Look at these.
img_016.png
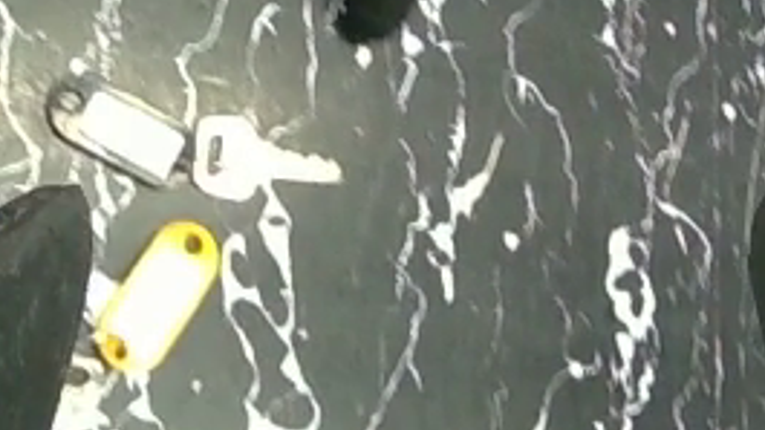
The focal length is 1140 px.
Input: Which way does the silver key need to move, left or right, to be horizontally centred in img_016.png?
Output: Right
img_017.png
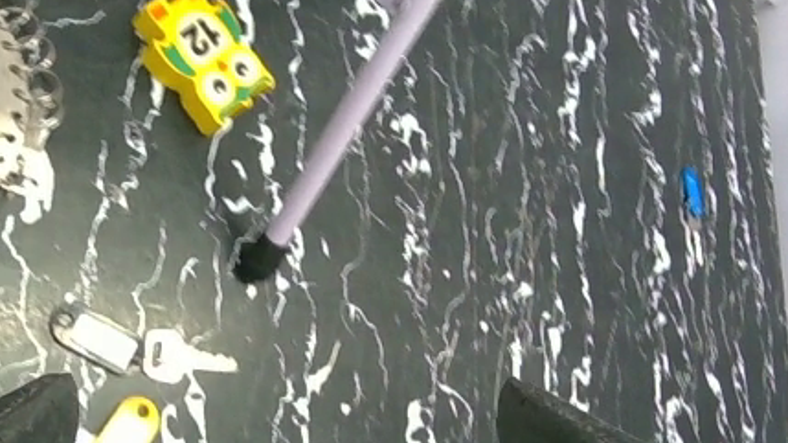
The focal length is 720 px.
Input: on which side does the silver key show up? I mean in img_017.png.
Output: Left
